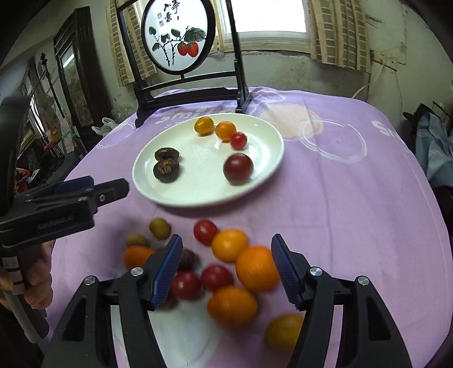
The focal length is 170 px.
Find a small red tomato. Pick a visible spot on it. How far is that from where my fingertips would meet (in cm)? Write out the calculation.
Where the fingertips would meet: at (228, 240), depth ≈ 12.9 cm
Small red tomato: at (238, 140), depth ≈ 28.5 cm
Ahead = object depth − fingertip depth = 28.5 − 12.9 = 15.6 cm
Right of the fingertips ≈ 1.8 cm
Down from the fingertips ≈ -12.4 cm
Total distance = √(ahead² + right² + down²) = √(15.6² + 1.8² + (-12.4)²) = 20.0 cm
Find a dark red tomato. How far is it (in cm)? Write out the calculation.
Pixel: (237, 168)
Edges: (223, 169), (253, 169)
Size in pixels = 253 − 223 = 30 px
Actual size ≈ 4.0 cm
Distance = focal length × actual size / size in pixels = 170 × 4.0 / 30 = 22.7 cm
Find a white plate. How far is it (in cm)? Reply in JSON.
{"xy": [266, 175], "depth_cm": 20.7}
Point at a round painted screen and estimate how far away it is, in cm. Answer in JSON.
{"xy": [186, 71], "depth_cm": 38.5}
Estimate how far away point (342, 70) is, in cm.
64.0
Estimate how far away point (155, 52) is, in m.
0.380
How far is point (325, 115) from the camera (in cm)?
34.2
